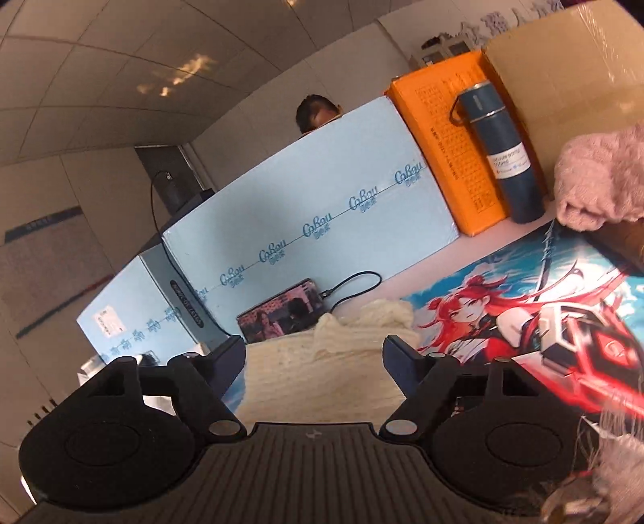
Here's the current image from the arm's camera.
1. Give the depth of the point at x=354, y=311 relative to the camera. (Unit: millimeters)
Approximately 466 mm.
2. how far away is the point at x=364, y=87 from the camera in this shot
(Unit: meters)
Approximately 3.25 m.
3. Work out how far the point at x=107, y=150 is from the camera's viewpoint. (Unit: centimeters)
Approximately 258 cm.
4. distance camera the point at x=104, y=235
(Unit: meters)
Approximately 2.24 m.
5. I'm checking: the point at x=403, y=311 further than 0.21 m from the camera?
Yes.
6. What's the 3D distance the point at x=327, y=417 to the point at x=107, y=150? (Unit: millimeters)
Approximately 3541 mm.
